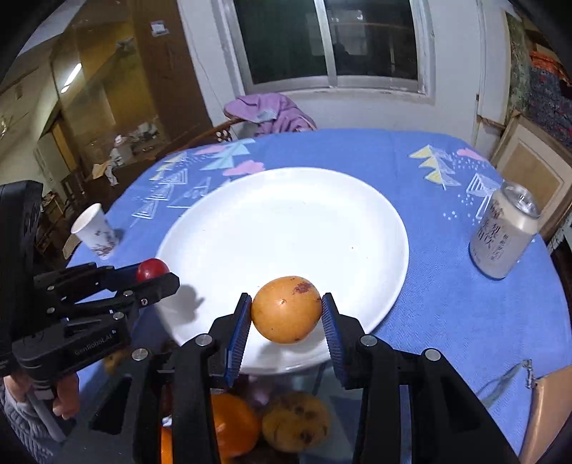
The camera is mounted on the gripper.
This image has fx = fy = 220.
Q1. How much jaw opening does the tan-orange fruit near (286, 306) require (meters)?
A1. 0.038 m

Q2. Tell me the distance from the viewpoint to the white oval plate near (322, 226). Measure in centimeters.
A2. 24.4 cm

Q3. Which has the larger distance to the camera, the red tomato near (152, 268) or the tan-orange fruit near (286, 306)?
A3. The red tomato

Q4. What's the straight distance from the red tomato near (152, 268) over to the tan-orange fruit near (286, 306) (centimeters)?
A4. 12.5 cm

